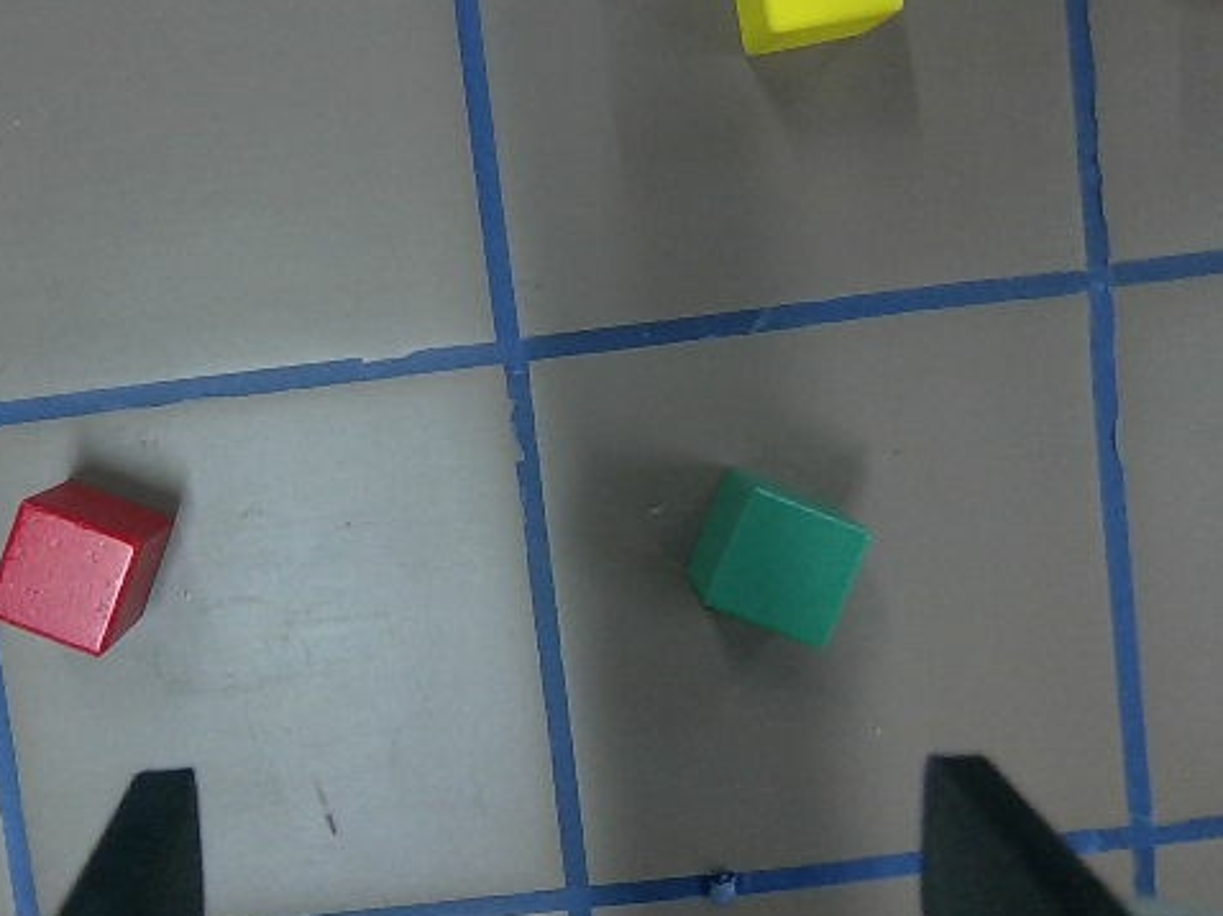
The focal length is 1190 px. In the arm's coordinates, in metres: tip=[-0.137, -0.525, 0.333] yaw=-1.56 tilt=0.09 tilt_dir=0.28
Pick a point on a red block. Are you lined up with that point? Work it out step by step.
Red block: at (75, 576)
Going straight down, the gripper lands at: (515, 476)
Offset right in the image ~ -0.168 m
Offset up in the image ~ -0.030 m
Image right, in the arm's axes = (cos(yaw), sin(yaw)) = (cos(-1.56), sin(-1.56)) = (0.011, -1.000)
Image up, in the arm's axes = (-sin(yaw), cos(yaw)) = (1.000, 0.011)
Move = offset right * image right + offset up * image up = -0.168 * (0.011, -1.000) + (-0.030) * (1.000, 0.011) = (-0.032, 0.168) m
Target = tip + move = (-0.137, -0.525) + (-0.032, 0.168) = (-0.169, -0.357) m
Length of the move = sqrt((-0.032)**2 + 0.168**2) = 0.171 m
Lined up (within 0.02 m)? 0.171 >= 0.02, so no
